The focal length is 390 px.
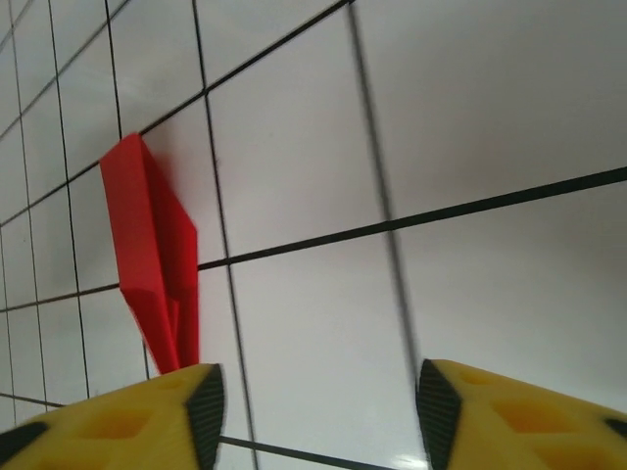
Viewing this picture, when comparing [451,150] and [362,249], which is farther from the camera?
[362,249]

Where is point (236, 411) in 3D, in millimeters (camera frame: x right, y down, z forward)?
(-43, 96, 215)

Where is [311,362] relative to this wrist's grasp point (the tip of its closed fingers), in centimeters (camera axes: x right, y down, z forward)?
(-0.3, 2.4, 8.9)

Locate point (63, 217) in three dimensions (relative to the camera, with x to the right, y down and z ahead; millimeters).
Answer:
(-229, -20, 351)

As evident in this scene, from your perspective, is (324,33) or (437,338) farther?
(324,33)

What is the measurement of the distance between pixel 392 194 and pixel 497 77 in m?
0.054

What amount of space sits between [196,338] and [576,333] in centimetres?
19.1

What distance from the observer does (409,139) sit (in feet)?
0.496

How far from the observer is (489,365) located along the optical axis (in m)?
0.135

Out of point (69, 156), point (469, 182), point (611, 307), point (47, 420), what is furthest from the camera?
point (69, 156)

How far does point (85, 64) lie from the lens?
12.50 inches

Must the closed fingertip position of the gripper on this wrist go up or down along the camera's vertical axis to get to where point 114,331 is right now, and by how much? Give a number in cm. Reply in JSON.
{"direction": "down", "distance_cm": 3.7}

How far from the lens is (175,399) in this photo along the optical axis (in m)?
0.072

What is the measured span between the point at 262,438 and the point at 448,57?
0.650 ft

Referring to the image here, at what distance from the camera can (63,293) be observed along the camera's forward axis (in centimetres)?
35.5

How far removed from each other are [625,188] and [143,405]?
137 mm

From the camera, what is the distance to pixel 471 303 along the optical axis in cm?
13.8

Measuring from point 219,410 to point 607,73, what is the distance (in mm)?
143

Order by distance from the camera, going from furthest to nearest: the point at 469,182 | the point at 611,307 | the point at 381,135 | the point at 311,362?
1. the point at 311,362
2. the point at 381,135
3. the point at 469,182
4. the point at 611,307

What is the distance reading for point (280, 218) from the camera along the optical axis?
0.629 feet

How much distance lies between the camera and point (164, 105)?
25.0cm

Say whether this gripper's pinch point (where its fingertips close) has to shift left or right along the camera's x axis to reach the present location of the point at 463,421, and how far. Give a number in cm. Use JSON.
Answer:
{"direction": "right", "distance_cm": 2.4}

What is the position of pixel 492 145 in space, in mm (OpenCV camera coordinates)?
(62, -32, 133)

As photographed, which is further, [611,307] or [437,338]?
[437,338]

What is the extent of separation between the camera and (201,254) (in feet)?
0.754

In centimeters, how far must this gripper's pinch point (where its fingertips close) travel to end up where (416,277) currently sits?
7.2

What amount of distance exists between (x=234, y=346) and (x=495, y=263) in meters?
0.143
